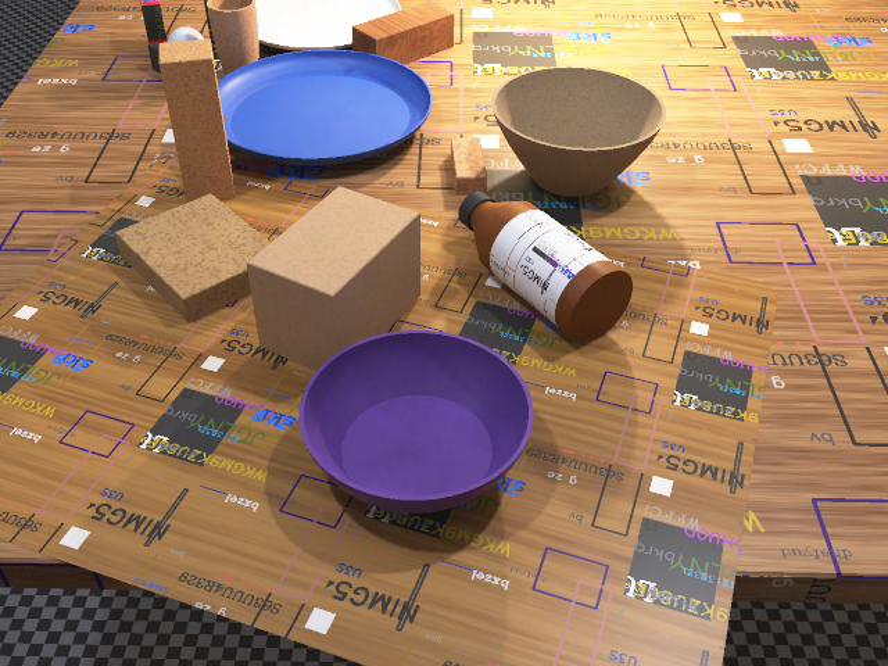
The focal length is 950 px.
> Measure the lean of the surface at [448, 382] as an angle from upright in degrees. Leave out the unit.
36
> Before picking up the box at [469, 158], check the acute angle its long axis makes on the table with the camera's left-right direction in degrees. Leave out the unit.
86
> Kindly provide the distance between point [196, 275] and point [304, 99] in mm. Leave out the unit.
312
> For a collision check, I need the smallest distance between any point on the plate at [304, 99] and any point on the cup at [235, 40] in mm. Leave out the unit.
11
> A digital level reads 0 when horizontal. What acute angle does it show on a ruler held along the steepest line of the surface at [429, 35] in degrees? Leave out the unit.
90
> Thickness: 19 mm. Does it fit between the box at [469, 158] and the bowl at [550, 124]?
yes
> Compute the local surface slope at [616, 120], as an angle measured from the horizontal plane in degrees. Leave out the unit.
59
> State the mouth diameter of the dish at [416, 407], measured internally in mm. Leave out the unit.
137
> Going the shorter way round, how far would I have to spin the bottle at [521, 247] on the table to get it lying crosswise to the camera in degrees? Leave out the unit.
55
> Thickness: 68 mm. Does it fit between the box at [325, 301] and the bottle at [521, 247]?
no
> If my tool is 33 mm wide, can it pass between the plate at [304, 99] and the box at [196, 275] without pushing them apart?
yes
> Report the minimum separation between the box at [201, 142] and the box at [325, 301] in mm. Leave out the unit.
142
